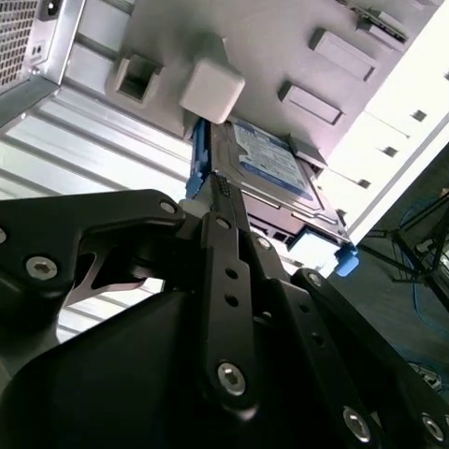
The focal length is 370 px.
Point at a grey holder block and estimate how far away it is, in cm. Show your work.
Location: (329, 46)
Opposite edges: (313, 35), (372, 72)
Span in the image = sqrt((372 - 313)**2 + (72 - 35)**2) = 70 px
Real span ~ 6.0 cm
Depth = focal length * real span / span in the image = 370 * 6.0 / 70 = 31.7 cm
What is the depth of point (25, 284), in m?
0.068
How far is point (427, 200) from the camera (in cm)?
129.1
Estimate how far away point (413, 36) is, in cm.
29.9
